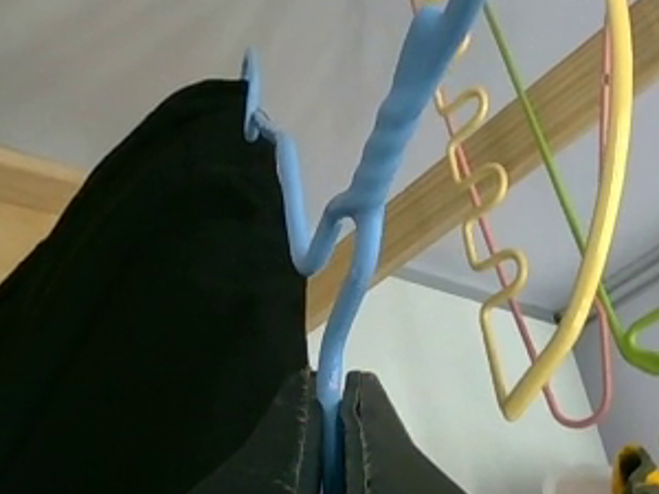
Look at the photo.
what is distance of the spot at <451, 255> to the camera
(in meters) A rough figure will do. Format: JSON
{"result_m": 1.03}

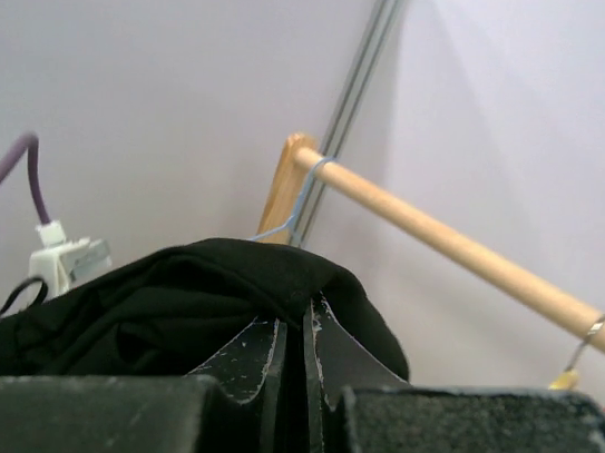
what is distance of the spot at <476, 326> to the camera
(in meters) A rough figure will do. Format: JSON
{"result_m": 0.65}

